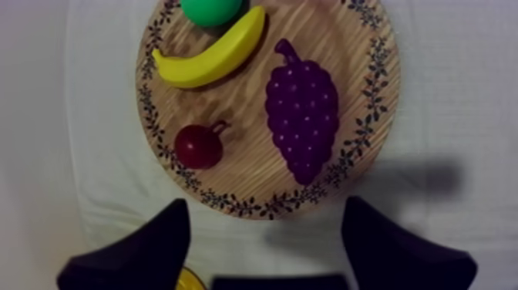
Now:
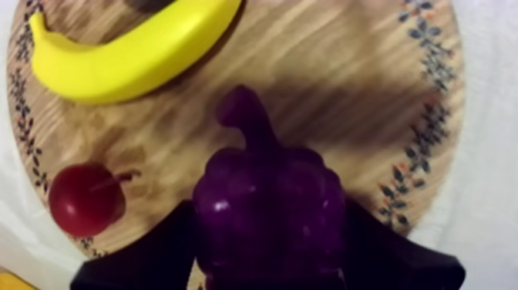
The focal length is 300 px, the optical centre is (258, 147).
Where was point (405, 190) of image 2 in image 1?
[378, 90]
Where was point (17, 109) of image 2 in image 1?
[145, 109]
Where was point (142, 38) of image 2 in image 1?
[223, 43]
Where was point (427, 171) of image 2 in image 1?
[385, 75]
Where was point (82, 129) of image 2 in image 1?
[192, 109]
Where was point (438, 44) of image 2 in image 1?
[366, 6]
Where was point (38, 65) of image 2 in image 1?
[165, 71]
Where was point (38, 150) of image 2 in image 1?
[161, 131]
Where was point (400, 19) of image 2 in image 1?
[342, 2]
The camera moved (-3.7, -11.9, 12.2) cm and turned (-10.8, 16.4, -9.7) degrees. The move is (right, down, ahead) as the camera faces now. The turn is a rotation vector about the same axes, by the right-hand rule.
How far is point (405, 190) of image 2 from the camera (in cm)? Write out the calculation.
In image 1: (378, 90)
Lens distortion: too large to triangulate
Depth by eye ≈ 15.7 cm
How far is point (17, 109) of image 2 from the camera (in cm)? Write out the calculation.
In image 1: (145, 109)
Lens distortion: too large to triangulate
Depth by eye ≈ 18.5 cm
